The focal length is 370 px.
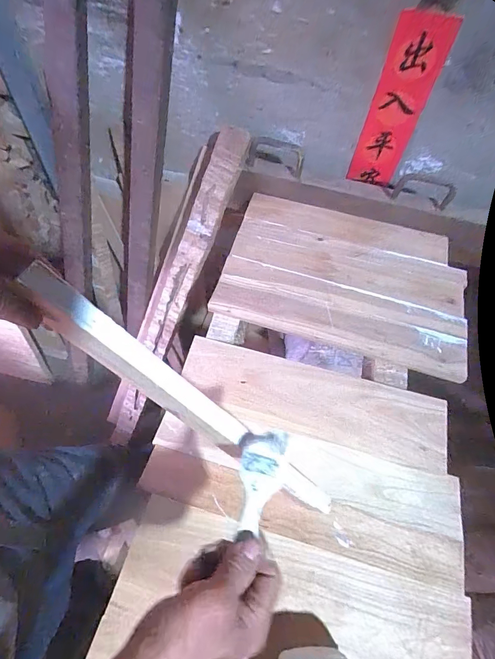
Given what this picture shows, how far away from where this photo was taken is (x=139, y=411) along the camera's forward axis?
110.6 cm

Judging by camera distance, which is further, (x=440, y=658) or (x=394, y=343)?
(x=394, y=343)

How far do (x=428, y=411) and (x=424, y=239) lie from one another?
409 millimetres

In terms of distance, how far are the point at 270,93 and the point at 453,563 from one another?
880mm

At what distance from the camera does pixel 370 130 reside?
2.445 feet

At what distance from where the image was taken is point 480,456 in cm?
107.0

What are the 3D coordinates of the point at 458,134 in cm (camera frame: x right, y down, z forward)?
(39.8, -36.8, 68.9)

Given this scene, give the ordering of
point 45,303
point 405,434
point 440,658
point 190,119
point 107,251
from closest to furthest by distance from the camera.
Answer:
point 45,303, point 440,658, point 405,434, point 190,119, point 107,251

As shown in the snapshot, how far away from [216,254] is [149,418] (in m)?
0.556

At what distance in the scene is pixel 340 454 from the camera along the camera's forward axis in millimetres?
569

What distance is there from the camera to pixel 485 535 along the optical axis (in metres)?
1.013

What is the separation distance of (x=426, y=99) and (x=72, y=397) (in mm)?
1393

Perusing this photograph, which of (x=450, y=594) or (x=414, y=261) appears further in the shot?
(x=414, y=261)

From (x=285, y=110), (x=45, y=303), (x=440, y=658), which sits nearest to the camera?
(x=45, y=303)

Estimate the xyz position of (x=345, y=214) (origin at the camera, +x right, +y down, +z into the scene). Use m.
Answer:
(0.227, -0.265, 0.845)

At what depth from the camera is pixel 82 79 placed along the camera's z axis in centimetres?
85.5

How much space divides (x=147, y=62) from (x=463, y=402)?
1.181 metres

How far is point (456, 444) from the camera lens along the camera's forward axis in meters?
1.102

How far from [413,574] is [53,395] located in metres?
1.306

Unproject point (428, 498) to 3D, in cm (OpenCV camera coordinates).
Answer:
(26.8, 25.1, 54.4)

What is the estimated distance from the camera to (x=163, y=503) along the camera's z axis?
52.6cm

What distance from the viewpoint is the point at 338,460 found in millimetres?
565

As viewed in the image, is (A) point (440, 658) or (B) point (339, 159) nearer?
(A) point (440, 658)
